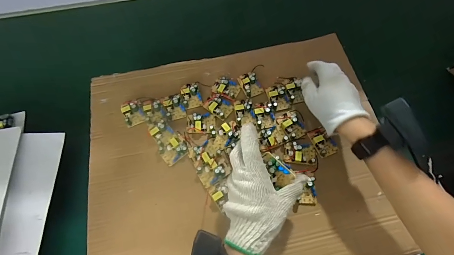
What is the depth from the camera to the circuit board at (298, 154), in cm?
42.9
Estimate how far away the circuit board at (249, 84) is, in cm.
48.6
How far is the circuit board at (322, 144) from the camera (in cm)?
43.4
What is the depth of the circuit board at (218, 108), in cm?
46.9
